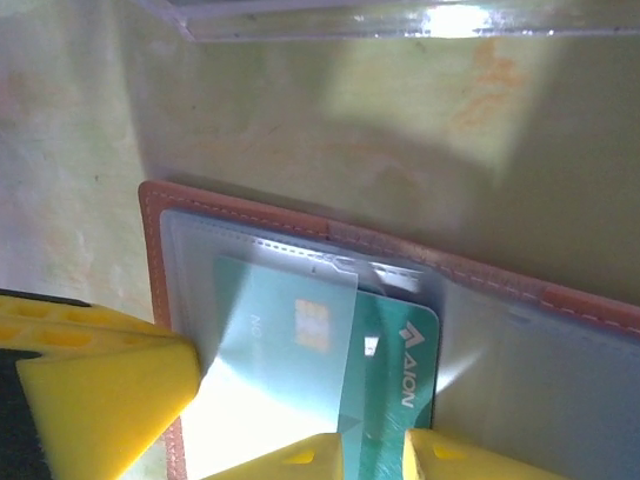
What is the up/down distance the TCP must travel in the tool frame to align with the teal credit card at pixel 344,354?
1.5 cm up

gripper cam: up or down to line up with the card holder at pixel 613,395?
up

Which direction and how far sideways to align the fingertips with the teal credit card at pixel 344,354?
0.7 cm left

Figure out whether the card holder at pixel 613,395 lies left or right of the hand.
right

